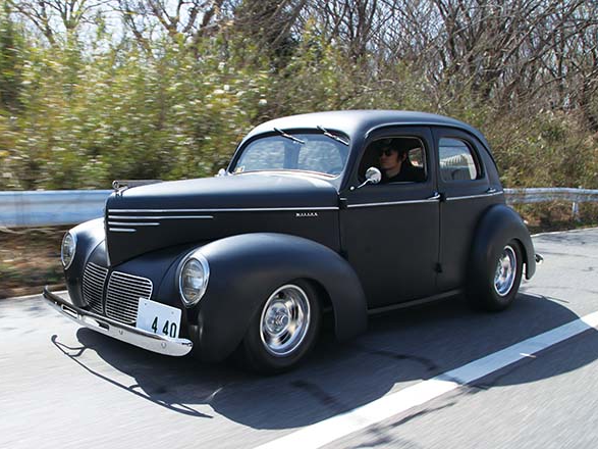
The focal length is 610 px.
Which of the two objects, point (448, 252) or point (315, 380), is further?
point (448, 252)

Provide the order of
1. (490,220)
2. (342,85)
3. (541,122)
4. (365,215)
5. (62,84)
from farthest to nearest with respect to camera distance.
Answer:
(541,122), (342,85), (62,84), (490,220), (365,215)

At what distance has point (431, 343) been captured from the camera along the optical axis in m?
4.41

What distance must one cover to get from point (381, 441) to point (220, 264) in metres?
1.23

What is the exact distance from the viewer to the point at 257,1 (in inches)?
513

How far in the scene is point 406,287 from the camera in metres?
4.58

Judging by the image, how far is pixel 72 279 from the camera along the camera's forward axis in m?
4.18

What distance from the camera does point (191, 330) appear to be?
3273 millimetres

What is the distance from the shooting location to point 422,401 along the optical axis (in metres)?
3.33

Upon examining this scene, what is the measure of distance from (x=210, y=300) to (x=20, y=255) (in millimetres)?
3934

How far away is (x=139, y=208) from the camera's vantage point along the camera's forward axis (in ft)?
12.7

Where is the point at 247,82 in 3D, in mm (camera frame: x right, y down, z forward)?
(-893, -2441, 10404)

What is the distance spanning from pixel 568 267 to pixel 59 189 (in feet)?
21.2

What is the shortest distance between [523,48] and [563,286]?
14.7 metres

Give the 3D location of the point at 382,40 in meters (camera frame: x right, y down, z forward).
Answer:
(2.36, -5.19, 17.18)

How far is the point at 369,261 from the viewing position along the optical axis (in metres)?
4.31

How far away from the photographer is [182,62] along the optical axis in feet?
31.2

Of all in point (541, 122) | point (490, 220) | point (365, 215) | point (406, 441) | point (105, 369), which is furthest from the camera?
point (541, 122)

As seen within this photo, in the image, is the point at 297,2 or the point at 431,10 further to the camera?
the point at 431,10

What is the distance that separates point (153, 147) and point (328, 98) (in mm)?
4526

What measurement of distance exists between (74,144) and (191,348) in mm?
5305

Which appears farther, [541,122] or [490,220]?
[541,122]

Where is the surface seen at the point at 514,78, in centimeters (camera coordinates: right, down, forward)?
(649, -439, 1839)
